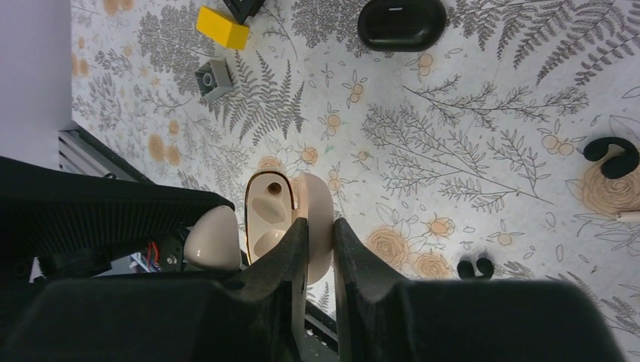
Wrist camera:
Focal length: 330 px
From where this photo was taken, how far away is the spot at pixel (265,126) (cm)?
It's about 35.0 cm away.
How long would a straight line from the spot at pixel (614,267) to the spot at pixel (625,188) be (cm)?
It comes to 5.3 cm.
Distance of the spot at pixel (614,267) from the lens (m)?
The spot at pixel (614,267) sits about 0.214 m away.
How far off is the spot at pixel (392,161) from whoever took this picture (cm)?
Depth: 28.2 cm.
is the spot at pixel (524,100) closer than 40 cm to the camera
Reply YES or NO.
YES
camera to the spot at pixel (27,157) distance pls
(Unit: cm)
About 61.5 cm.
